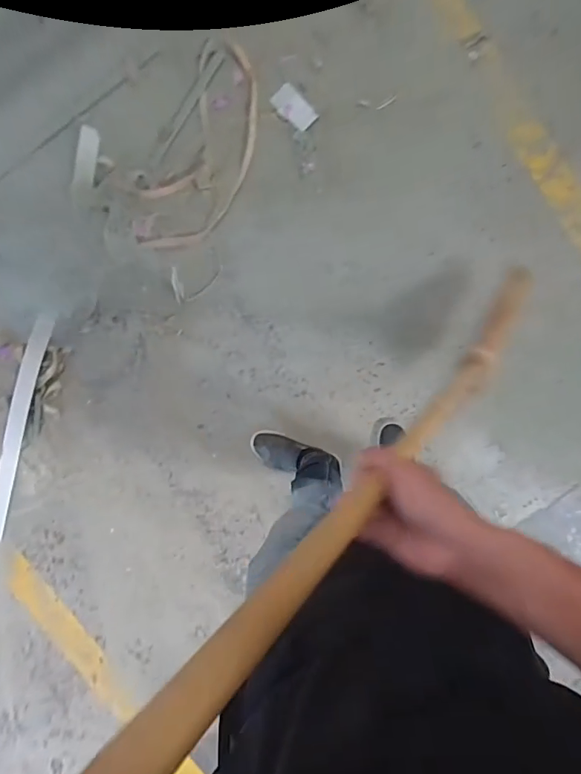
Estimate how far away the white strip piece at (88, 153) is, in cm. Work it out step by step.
Opposite edges: (91, 126), (81, 189)
Actual size ≈ 16.1 cm
Apparent size = √((91 − 81)² + (189 − 126)²) = 64 px
Focal length ≈ 460 px
Depth = focal length × actual size ÷ apparent size = 460 × 16.1 ÷ 64 = 115.7 cm
